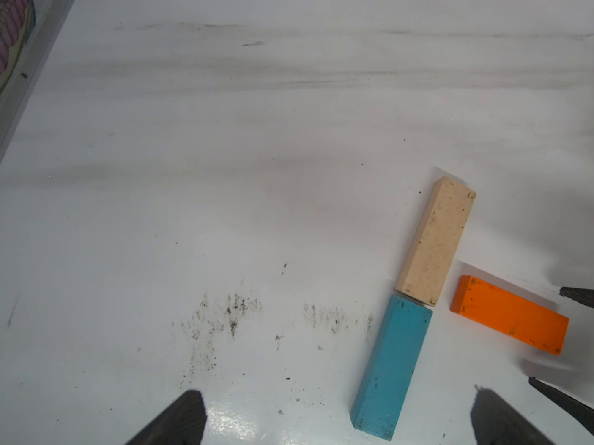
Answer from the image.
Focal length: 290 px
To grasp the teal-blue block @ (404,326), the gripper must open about 3.1 cm.
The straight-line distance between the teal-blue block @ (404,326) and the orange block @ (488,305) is 6.7 cm.
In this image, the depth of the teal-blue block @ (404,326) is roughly 20.2 cm.
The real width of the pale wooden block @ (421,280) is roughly 3.2 cm.
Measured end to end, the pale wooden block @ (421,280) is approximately 8.9 cm.
